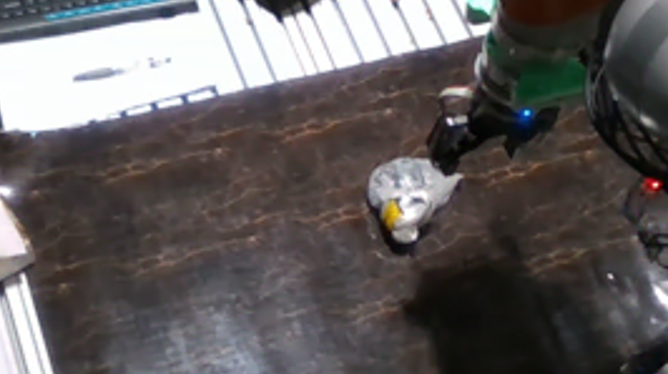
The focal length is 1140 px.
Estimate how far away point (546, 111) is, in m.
1.27
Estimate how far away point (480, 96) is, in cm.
121.0
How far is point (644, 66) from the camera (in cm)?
86.2
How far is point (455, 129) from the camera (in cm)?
123.1
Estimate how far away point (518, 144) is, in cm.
133.0
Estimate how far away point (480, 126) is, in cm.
124.8
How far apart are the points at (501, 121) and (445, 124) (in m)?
0.06
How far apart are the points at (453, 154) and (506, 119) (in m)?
0.09
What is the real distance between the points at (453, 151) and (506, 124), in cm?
8.3
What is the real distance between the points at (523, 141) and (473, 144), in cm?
8.4
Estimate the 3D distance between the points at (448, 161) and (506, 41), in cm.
22.1
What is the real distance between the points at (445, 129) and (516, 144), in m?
0.13
